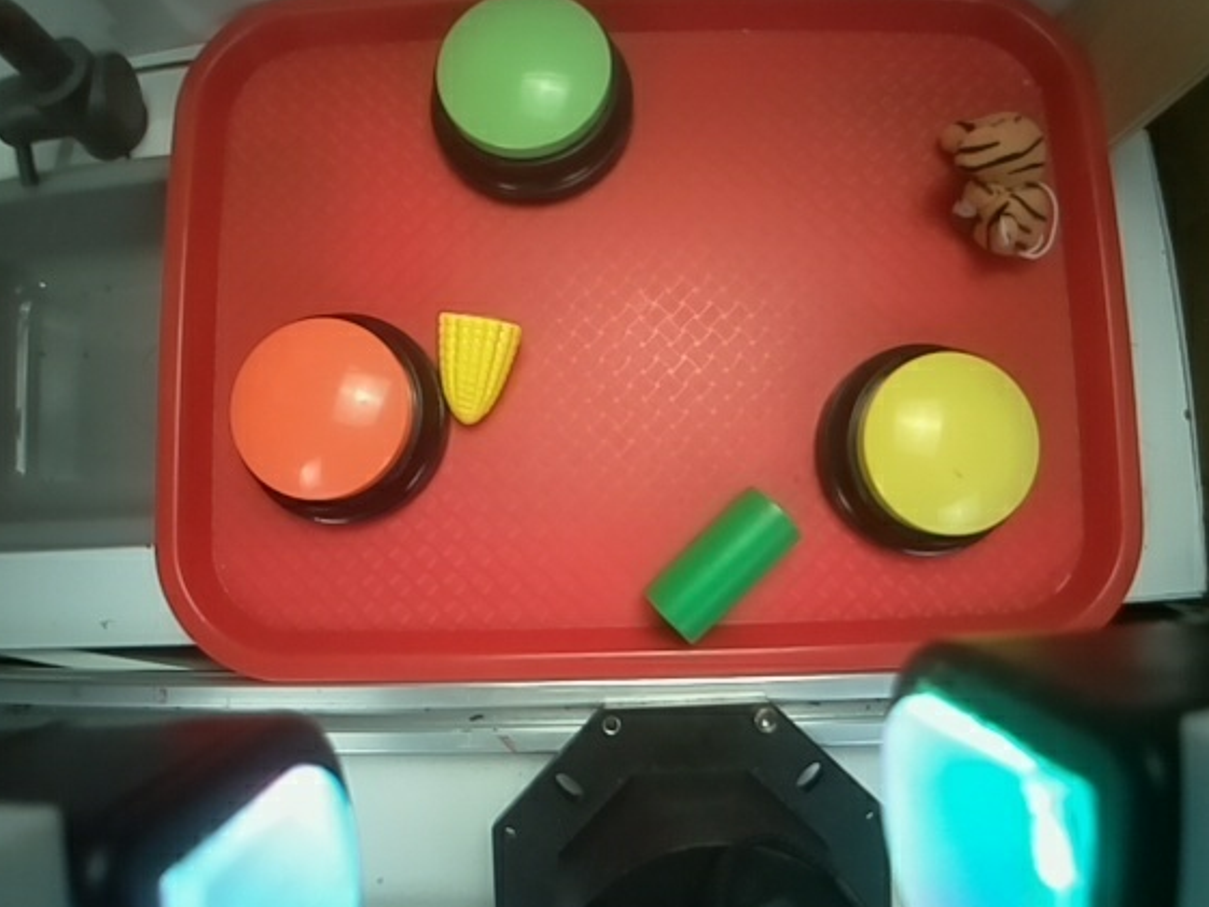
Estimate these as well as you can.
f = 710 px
[request] Between the yellow button near column 949, row 427 and the tray near column 768, row 242, which is at greater depth?
[reply] the tray
[request] Find the true width of the yellow button near column 949, row 427. Measure in cm. A rough figure will do.
[reply] 7 cm
[request] Estimate how far the tray near column 768, row 242 lies from the yellow button near column 949, row 427 in the physical scene. Measure in cm. A rough figure will do.
[reply] 11 cm
